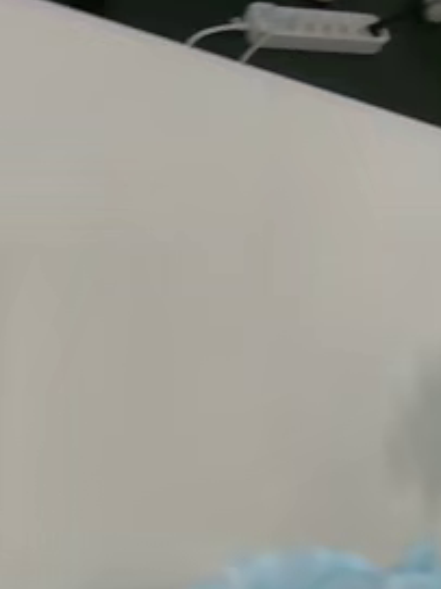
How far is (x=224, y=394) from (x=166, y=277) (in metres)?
0.065

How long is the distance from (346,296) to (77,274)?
5.85 inches

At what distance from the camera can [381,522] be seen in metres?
0.403

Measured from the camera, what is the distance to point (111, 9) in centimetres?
157.6

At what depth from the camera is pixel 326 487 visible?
400mm

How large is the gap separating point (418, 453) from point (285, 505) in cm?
8.7

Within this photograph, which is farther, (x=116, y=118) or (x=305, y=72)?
(x=305, y=72)

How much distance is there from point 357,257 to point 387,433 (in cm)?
10.4

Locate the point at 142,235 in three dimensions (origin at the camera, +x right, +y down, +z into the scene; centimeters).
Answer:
(-3.9, -2.8, 42.5)

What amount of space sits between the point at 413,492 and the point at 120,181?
214 millimetres

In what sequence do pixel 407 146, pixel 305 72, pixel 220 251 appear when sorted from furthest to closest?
1. pixel 305 72
2. pixel 407 146
3. pixel 220 251

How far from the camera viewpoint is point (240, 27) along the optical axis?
5.515 ft

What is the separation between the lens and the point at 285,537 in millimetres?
378

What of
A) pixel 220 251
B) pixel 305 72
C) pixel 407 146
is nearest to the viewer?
pixel 220 251

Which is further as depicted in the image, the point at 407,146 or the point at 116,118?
the point at 407,146

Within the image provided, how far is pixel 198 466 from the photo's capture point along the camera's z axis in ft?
1.237

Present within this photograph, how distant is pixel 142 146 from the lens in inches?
17.80

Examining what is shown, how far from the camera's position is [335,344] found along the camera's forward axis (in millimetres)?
444

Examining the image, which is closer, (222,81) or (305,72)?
(222,81)

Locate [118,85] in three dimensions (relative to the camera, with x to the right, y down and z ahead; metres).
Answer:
(-0.054, -0.109, 0.465)

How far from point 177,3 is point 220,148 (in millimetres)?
1272

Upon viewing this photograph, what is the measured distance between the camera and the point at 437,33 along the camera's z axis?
1945 millimetres

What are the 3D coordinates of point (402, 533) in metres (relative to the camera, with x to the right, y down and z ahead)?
(0.089, 0.117, 0.406)
